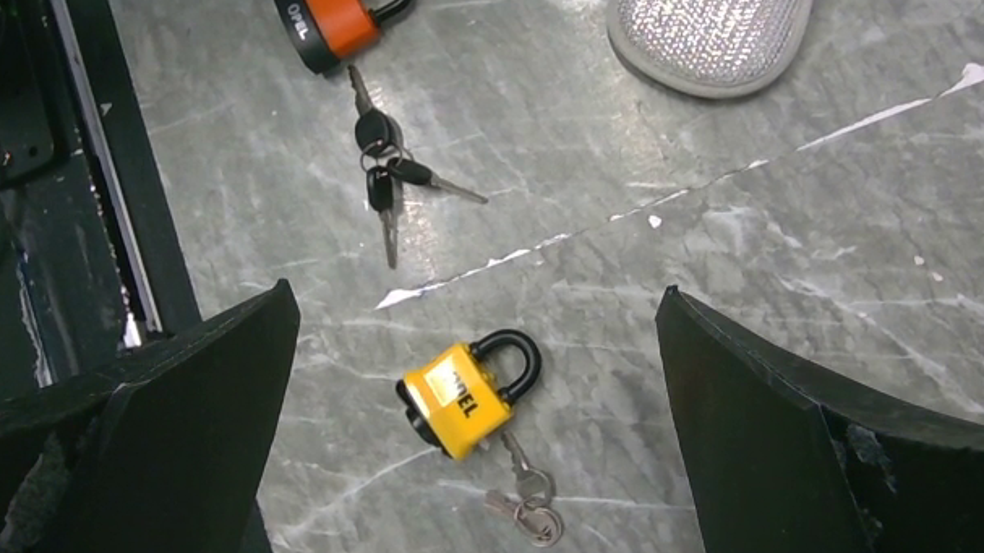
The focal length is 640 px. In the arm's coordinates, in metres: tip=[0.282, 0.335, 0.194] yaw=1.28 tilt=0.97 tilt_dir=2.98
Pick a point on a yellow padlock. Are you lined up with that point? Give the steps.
Yellow padlock: pixel (454, 404)
Spot straight below the gripper: (555, 292)
Error right in the image ≈ -0.046 m
Error up in the image ≈ -0.053 m
Image right, in the arm's axes = (cos(yaw), sin(yaw)) = (cos(1.28), sin(1.28)) = (0.287, 0.958)
Image up, in the arm's axes = (-sin(yaw), cos(yaw)) = (-0.958, 0.287)
Move = error right × image right + error up × image up = -0.046 × (0.287, 0.958) + (-0.053) × (-0.958, 0.287) = (0.038, -0.059) m
New position = tip + move = (0.282, 0.335) + (0.038, -0.059) = (0.320, 0.276) m
Length of the move = √(0.038² + (-0.059)²) = 0.070 m
Lined up (within 0.02 m)? 0.070 ≥ 0.02, so no
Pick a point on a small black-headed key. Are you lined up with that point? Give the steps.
Small black-headed key: pixel (375, 128)
Spot straight below the gripper: (555, 292)
Error right in the image ≈ -0.095 m
Error up in the image ≈ 0.086 m
Image right, in the arm's axes = (cos(yaw), sin(yaw)) = (cos(1.28), sin(1.28)) = (0.287, 0.958)
Image up, in the arm's axes = (-sin(yaw), cos(yaw)) = (-0.958, 0.287)
Move = error right × image right + error up × image up = -0.095 × (0.287, 0.958) + 0.086 × (-0.958, 0.287) = (-0.110, -0.066) m
New position = tip + move = (0.282, 0.335) + (-0.110, -0.066) = (0.172, 0.269) m
Length of the move = √((-0.110)² + (-0.066)²) = 0.128 m
Lined up (within 0.02 m)? 0.128 ≥ 0.02, so no
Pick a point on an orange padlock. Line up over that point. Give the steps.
Orange padlock: pixel (328, 20)
Spot straight below the gripper: (555, 292)
Error right in the image ≈ -0.115 m
Error up in the image ≈ 0.141 m
Image right, in the arm's axes = (cos(yaw), sin(yaw)) = (cos(1.28), sin(1.28)) = (0.287, 0.958)
Image up, in the arm's axes = (-sin(yaw), cos(yaw)) = (-0.958, 0.287)
Move = error right × image right + error up × image up = -0.115 × (0.287, 0.958) + 0.141 × (-0.958, 0.287) = (-0.168, -0.070) m
New position = tip + move = (0.282, 0.335) + (-0.168, -0.070) = (0.114, 0.265) m
Length of the move = √((-0.168)² + (-0.070)²) = 0.182 m
Already lined up (within 0.02 m)? 0.182 ≥ 0.02, so no
